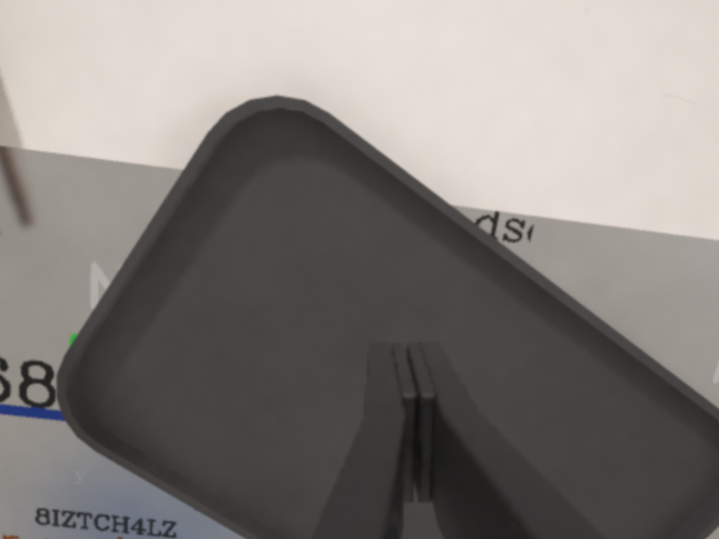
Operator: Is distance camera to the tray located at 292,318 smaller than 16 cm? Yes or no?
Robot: No
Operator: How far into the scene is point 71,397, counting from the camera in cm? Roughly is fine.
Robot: I'd estimate 24 cm.
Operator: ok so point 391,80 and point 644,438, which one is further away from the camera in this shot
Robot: Farther: point 644,438
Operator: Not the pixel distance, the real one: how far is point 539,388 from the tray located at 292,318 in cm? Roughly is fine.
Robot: Approximately 11 cm.
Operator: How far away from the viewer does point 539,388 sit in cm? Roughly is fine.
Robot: About 25 cm.
